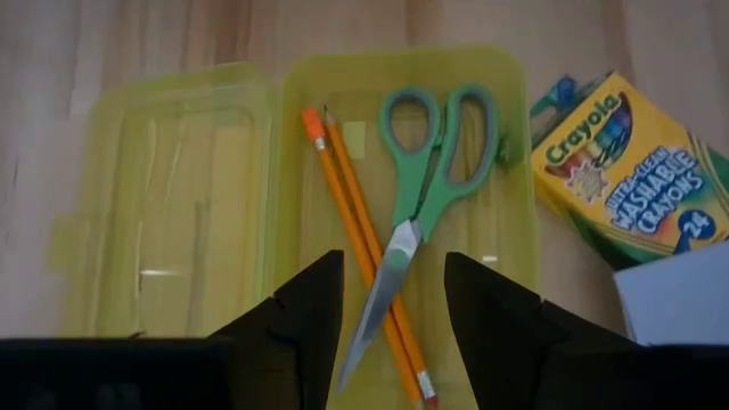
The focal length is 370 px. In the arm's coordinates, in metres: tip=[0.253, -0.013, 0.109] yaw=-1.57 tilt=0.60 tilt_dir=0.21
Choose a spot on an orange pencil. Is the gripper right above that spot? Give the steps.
Orange pencil: pixel (312, 121)
Spot straight below the gripper: (412, 285)
Offset right in the image ~ -0.059 m
Offset up in the image ~ 0.102 m
Image right, in the arm's axes = (cos(yaw), sin(yaw)) = (cos(-1.57), sin(-1.57)) = (0.001, -1.000)
Image up, in the arm's axes = (-sin(yaw), cos(yaw)) = (1.000, 0.001)
Move = offset right * image right + offset up * image up = -0.059 * (0.001, -1.000) + 0.102 * (1.000, 0.001) = (0.102, 0.059) m
Target = tip + move = (0.253, -0.013) + (0.102, 0.059) = (0.355, 0.046) m
Distance to move = sqrt(0.102**2 + 0.059**2) = 0.118 m
Lined up (within 0.02 m)? 0.118 >= 0.02, so no
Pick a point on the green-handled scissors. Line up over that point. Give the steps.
Green-handled scissors: pixel (424, 199)
Spot straight below the gripper: (412, 285)
Offset right in the image ~ 0.009 m
Offset up in the image ~ 0.049 m
Image right, in the arm's axes = (cos(yaw), sin(yaw)) = (cos(-1.57), sin(-1.57)) = (0.001, -1.000)
Image up, in the arm's axes = (-sin(yaw), cos(yaw)) = (1.000, 0.001)
Move = offset right * image right + offset up * image up = 0.009 * (0.001, -1.000) + 0.049 * (1.000, 0.001) = (0.049, -0.009) m
Target = tip + move = (0.253, -0.013) + (0.049, -0.009) = (0.302, -0.022) m
Distance to move = sqrt(0.049**2 + (-0.009)**2) = 0.050 m
Lined up already (within 0.02 m)? 0.050 >= 0.02, so no
